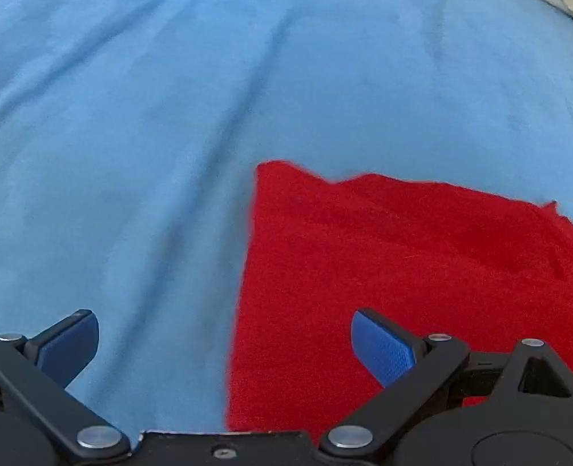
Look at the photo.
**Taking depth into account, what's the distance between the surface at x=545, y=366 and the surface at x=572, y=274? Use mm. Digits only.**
260

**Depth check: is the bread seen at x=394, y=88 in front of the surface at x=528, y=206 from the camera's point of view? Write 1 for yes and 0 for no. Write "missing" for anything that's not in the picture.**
missing

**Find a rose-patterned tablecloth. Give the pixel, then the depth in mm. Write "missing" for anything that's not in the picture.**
missing

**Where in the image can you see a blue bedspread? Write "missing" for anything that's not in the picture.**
x=128, y=119

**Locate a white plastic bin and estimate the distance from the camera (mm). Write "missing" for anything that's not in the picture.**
missing

